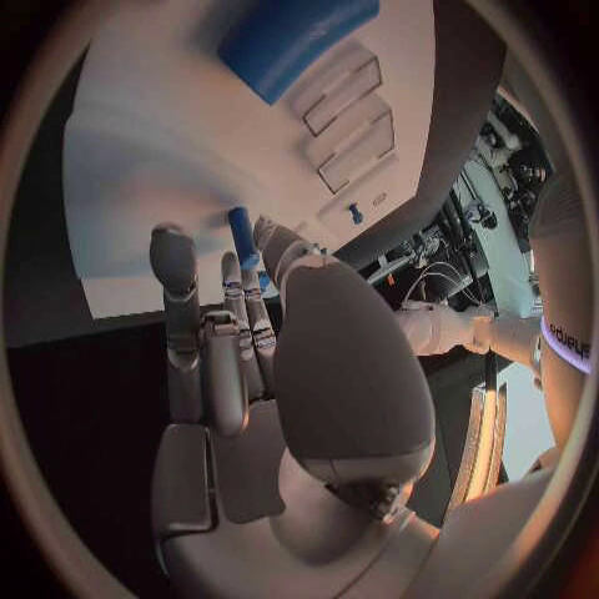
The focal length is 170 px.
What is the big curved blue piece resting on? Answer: the white work surface
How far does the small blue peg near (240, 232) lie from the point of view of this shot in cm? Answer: 11.7 centimeters.
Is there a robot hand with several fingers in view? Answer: Yes, a grey one
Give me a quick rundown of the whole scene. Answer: A grey multi-fingered robot hand reaches over a white surface, with a blue cylinder at its fingertips. A large curved blue piece, some clear angular frames and a tiny blue item are also on the surface. Part of another robot arm and a clutter of cables and equipment are off to the right.
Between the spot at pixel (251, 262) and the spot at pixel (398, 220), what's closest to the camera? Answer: The spot at pixel (251, 262).
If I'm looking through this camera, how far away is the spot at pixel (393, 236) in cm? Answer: 45.3 centimeters.
